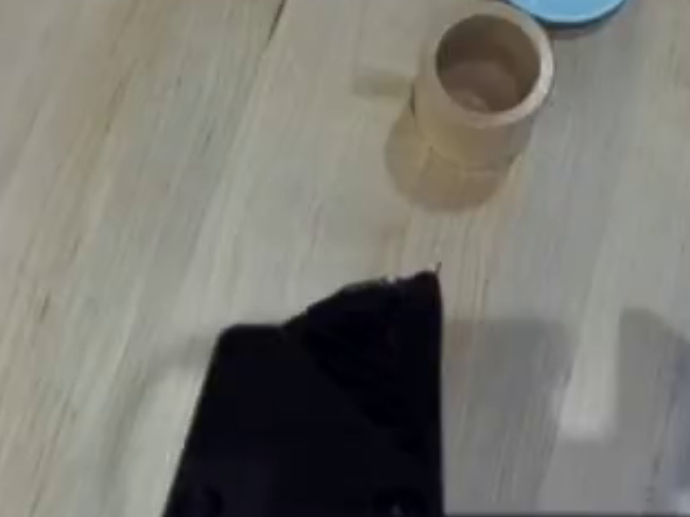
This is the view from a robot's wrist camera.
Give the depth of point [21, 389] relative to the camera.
Approximately 376 millimetres.

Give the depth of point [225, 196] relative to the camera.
Approximately 386 millimetres.

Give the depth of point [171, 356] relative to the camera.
Approximately 374 millimetres.

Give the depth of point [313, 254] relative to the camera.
Approximately 379 millimetres.

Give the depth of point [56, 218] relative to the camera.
Approximately 390 millimetres.

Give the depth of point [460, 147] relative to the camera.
Approximately 356 millimetres.

